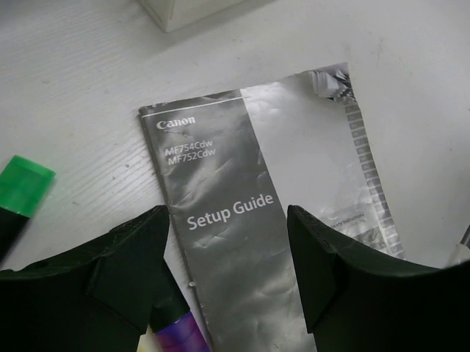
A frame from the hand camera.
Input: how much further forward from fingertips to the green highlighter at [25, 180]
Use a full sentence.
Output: The gripper's remaining advance to be level with the green highlighter at [25, 180] is 3.0 centimeters.
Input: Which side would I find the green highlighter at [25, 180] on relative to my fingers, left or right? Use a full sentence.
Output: Relative to the gripper, the green highlighter at [25, 180] is on the left.
